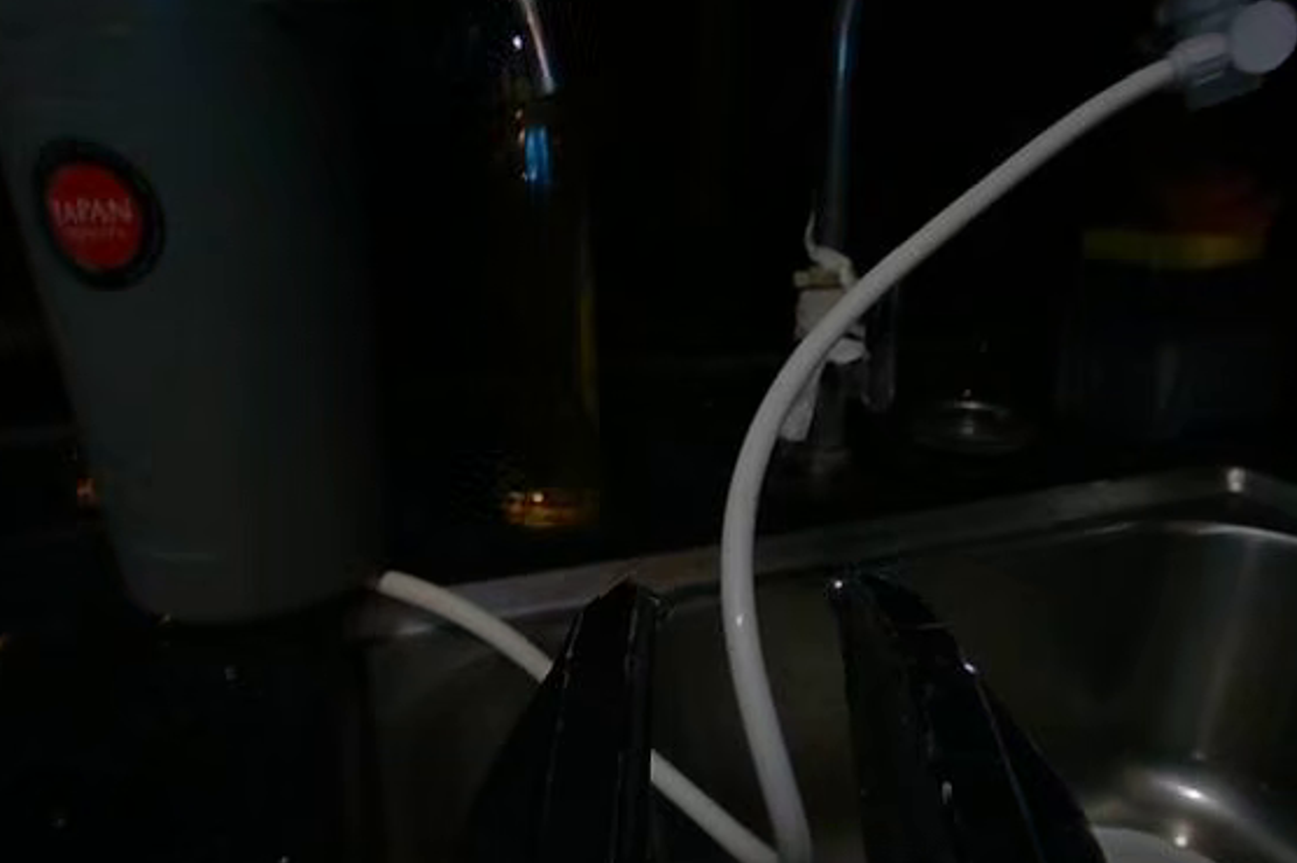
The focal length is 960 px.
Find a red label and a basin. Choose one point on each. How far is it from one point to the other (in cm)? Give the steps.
Red label: pixel (96, 218), depth ≈ 30.7 cm
Basin: pixel (1200, 637), depth ≈ 53.7 cm
Difference across the image ≈ 51.4 cm
Depth difference = 53.7 − 30.7 = 23.0 cm
Distance = √(difference across the image² + depth difference²) = √(51.4² + 23.0²) = 56.3 cm
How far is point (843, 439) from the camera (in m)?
0.524
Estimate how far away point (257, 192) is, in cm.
31.8
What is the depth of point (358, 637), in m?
0.402
